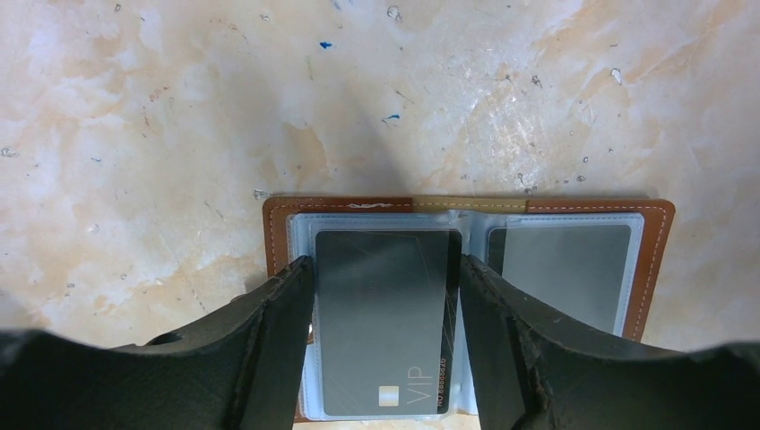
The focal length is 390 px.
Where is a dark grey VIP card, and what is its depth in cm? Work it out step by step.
Location: (386, 270)
Opposite edges: (318, 323), (453, 323)
Span in the image = 453 − 318 = 135 px
Actual span ≈ 5.4 cm
Depth = focal length × actual span ÷ span in the image = 390 × 5.4 ÷ 135 = 15.6 cm
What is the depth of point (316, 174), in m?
0.148
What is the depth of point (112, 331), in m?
0.164
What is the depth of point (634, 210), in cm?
15.0
